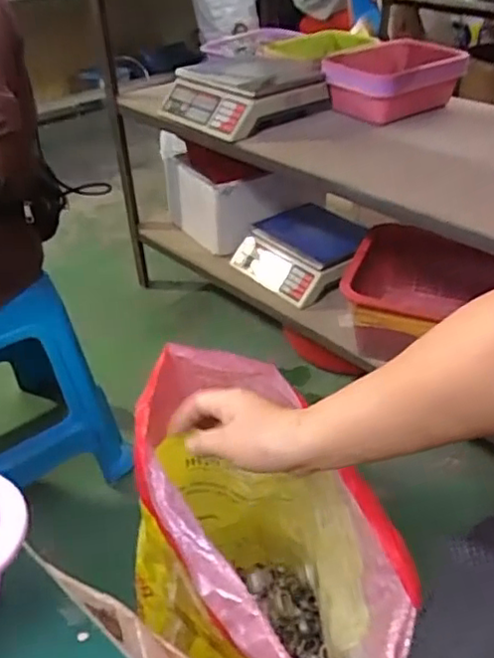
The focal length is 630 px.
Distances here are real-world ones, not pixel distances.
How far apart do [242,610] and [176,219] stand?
1355mm

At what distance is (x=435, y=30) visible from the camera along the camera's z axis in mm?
2423

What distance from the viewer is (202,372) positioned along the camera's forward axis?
0.685m

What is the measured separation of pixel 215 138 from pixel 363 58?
0.357m

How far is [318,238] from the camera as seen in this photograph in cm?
149.3

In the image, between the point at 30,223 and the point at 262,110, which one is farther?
the point at 262,110

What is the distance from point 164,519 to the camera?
0.572 m

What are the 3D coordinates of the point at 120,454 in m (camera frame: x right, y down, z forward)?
(-0.265, 0.263, 1.330)

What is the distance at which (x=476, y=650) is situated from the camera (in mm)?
343

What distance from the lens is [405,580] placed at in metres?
0.537

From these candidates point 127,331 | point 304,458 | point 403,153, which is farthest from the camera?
point 127,331

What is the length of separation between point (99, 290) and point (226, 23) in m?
1.154

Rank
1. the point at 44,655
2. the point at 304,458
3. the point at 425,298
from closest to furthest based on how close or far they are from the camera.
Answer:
the point at 44,655, the point at 304,458, the point at 425,298

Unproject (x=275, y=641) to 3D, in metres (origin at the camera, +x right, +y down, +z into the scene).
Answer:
(0.023, 0.247, 0.502)

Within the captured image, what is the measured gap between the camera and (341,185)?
45.10 inches

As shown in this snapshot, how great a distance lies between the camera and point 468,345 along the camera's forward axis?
406 millimetres

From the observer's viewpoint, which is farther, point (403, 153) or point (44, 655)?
point (403, 153)

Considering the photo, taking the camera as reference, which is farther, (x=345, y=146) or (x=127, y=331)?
(x=127, y=331)

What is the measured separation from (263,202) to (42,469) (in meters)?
0.823

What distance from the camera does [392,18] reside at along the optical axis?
6.278 ft

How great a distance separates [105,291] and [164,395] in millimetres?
1241

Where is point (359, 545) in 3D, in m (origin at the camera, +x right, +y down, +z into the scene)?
(0.113, 0.217, 0.634)

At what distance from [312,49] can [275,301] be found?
59.5 centimetres
